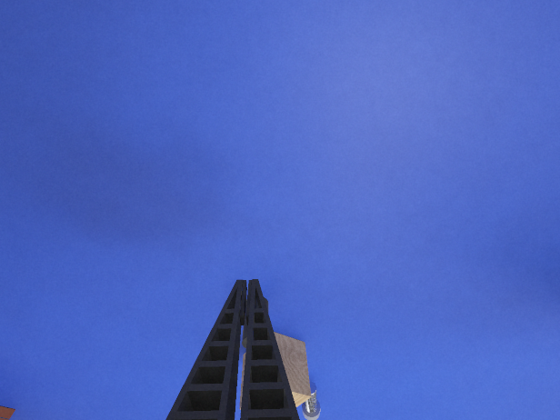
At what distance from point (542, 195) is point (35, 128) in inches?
10.40

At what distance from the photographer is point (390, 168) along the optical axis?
0.148 metres

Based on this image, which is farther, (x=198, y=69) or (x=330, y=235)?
(x=330, y=235)

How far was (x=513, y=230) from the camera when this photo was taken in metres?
0.175

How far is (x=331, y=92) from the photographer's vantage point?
4.94 inches

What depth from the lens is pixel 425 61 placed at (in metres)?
0.120

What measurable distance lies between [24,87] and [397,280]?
23.0 centimetres

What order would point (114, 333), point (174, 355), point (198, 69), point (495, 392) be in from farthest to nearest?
point (495, 392) > point (174, 355) > point (114, 333) > point (198, 69)

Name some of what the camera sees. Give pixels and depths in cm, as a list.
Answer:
- bolt (312, 405): 27.4 cm

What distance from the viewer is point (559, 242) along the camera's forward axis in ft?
0.598

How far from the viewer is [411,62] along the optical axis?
0.120 meters

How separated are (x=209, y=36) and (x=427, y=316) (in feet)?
0.778

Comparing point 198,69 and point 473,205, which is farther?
point 473,205

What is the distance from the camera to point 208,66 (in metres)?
0.118

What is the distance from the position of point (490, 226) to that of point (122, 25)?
0.706ft

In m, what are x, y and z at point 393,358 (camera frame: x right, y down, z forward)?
(0.103, 0.135, 0.258)

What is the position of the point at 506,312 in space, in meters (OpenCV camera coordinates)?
(0.177, 0.080, 0.223)

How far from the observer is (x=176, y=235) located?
0.553 ft
